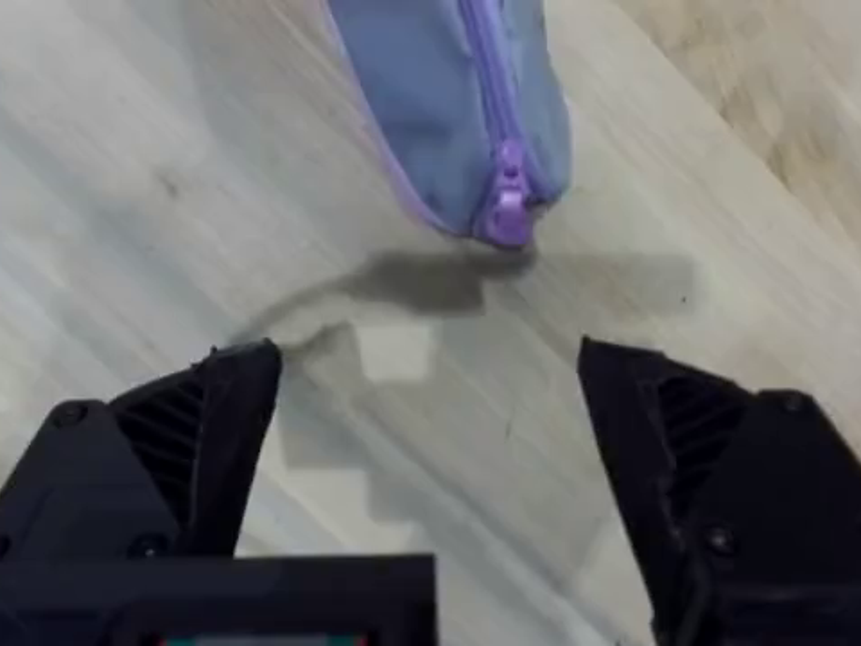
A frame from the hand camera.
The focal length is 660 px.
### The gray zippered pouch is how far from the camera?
0.234 m.

